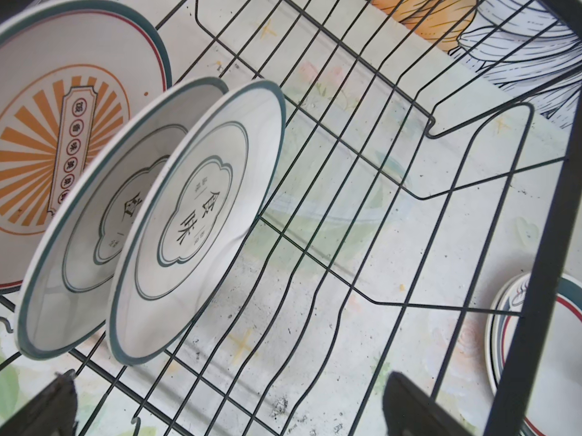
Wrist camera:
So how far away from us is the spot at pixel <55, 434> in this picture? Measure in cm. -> About 6.9 centimetres.
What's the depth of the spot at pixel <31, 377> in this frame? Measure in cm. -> I'd say 20.8 centimetres.
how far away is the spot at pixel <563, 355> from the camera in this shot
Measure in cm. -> 39.5 centimetres or so.
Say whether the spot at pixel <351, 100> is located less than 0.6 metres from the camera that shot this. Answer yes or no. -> Yes.
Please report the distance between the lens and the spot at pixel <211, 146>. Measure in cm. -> The depth is 16.7 centimetres.
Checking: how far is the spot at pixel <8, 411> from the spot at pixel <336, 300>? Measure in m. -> It's about 0.284 metres.
